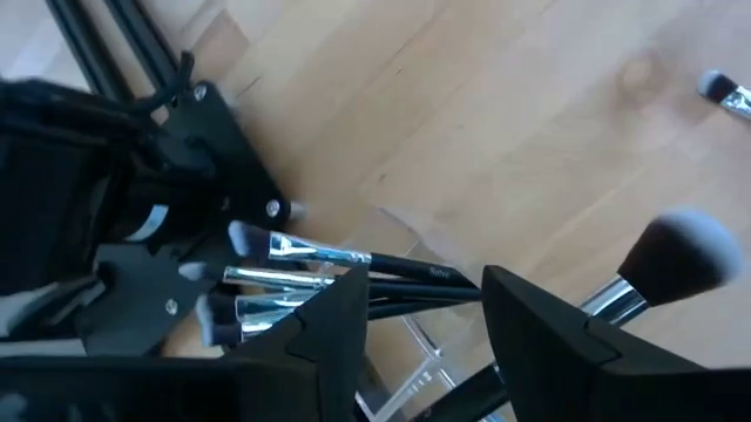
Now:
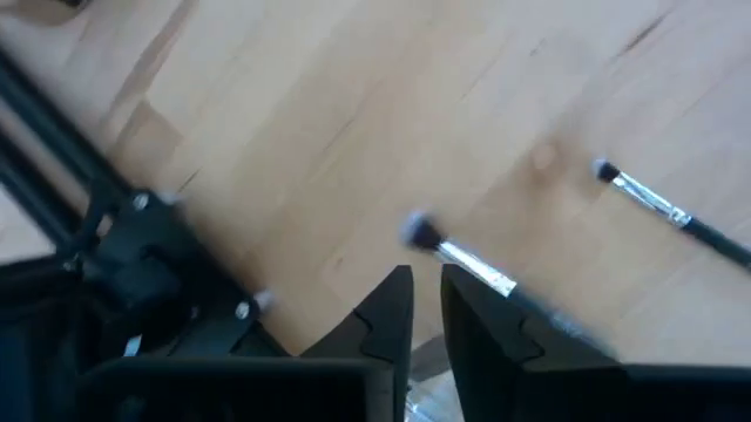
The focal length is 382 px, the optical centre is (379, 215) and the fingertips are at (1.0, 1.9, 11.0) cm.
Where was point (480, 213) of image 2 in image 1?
[549, 136]
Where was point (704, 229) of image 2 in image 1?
out of view
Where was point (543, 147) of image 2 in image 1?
[637, 63]
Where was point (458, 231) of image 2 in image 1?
[519, 155]
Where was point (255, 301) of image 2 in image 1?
[288, 203]
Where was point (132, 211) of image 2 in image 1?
[190, 100]
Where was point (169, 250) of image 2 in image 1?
[216, 145]
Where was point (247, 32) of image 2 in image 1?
out of view
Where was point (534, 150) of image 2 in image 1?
[625, 67]
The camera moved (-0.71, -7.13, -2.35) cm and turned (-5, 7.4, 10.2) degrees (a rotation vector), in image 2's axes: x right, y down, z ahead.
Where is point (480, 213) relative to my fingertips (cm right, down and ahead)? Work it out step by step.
Match in image 1: (549, 136)
Lens distortion: small
Without the rotation = (549, 136) rotated by (5, -7.4, -10.2) degrees = (478, 81)
Parallax in y = 81 − 213 = -132 px
Pixels from centre = 81 − 215 = -134 px
Depth = (focal length × move down − pixels from centre × move ahead) / parallax = (382 × (-7.13) − (-134) × (-2.35)) / (-132) = (-2723.66 − 314.9) / (-132) = -3038.56 / (-132) = 23.0 cm
Right of the camera = (x − centre x) × depth / focal length = (480 − 379) × 23.0 / 382 = 6.1 cm
Down from the camera = (y − centre y) × depth / focal length = (213 − 215) × 23.0 / 382 = -0.1 cm
Offset = (right, down, depth) − fingertips = (6.1, -0.1, 23.0) − (1.0, 1.9, 11.0) = (5.1, -2.0, 12.0) cm
Between the fingers? no
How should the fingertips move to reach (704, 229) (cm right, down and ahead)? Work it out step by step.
Match in image 1: out of view, so can't triangulate
Estimated depth ≈ 19.3 cm
Right of the camera ≈ 16.7 cm
Down from the camera ≈ 0.7 cm
Offset = (right, down, depth) − fingertips = (16.7, 0.7, 19.3) − (1.0, 1.9, 11.0) = (15.7, -1.2, 8.3) cm
Between the fingers? no
